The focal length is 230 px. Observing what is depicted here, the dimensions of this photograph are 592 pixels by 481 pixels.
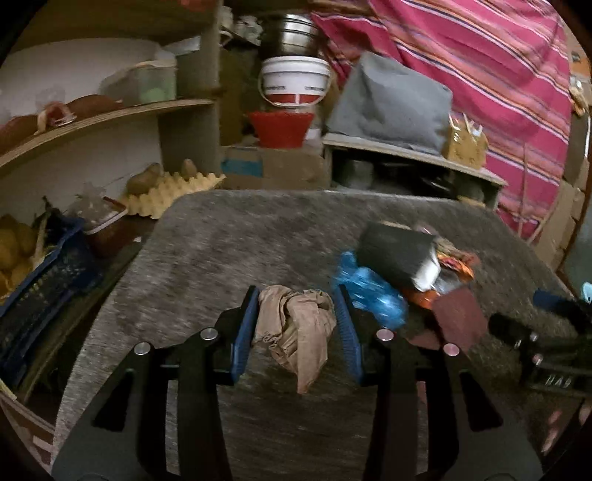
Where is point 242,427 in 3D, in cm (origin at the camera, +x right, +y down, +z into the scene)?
(-3.6, 12.8, 10.9)

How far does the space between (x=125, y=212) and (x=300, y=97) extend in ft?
2.446

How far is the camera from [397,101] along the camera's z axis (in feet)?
2.188

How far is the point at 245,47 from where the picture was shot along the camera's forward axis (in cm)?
76.0

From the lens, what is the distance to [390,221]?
0.346 meters

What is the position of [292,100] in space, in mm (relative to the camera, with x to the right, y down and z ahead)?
(-15, -538, 794)

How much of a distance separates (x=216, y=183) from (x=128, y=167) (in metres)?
0.319

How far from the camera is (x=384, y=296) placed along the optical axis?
0.573ft

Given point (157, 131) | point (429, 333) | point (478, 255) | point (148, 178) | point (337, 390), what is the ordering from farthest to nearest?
1. point (157, 131)
2. point (148, 178)
3. point (478, 255)
4. point (429, 333)
5. point (337, 390)

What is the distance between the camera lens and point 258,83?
32.64 inches

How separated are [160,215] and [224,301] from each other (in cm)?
42.8

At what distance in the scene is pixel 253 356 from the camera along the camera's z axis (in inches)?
6.34

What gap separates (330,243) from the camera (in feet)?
0.970

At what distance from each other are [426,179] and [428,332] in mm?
774

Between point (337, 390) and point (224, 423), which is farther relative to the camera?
point (337, 390)

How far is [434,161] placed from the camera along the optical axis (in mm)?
660

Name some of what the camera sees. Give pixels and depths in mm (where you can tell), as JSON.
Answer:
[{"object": "crumpled tan paper wad", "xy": [296, 329], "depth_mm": 94}, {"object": "blue plastic bag", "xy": [370, 292], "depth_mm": 179}, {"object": "blue crate", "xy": [41, 274]}, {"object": "grey furry tabletop", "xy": [241, 252], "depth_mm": 272}, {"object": "egg tray", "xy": [174, 189], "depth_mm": 608}, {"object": "orange snack wrapper", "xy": [455, 263], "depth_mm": 225}]

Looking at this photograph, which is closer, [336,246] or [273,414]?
[273,414]
